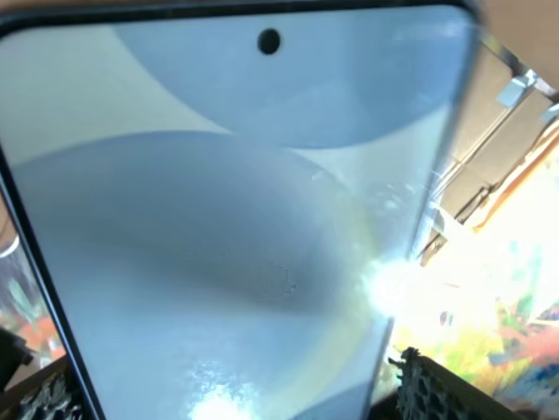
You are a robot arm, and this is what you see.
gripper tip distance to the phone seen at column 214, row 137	5.7 cm.
